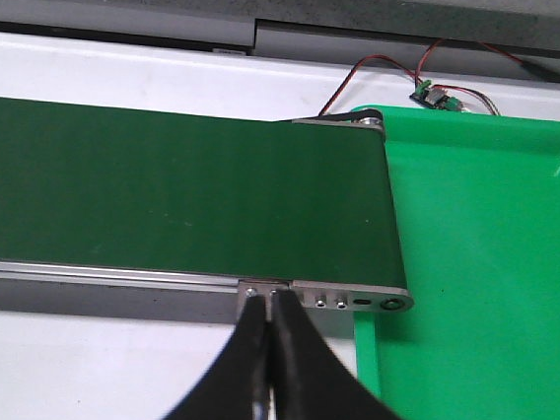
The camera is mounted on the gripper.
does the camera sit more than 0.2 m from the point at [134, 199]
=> yes
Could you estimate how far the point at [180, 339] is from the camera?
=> 35.1 cm
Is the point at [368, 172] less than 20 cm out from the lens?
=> no
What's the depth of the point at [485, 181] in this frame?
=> 46.9 cm
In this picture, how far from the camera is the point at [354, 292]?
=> 31.1 cm
